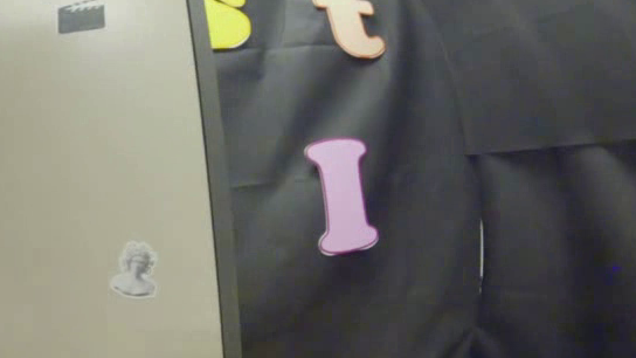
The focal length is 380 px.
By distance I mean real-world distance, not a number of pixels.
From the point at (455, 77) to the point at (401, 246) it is 47cm.
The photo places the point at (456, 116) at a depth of 85cm.
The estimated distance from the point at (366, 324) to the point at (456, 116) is 57cm.
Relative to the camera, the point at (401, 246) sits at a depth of 79cm.
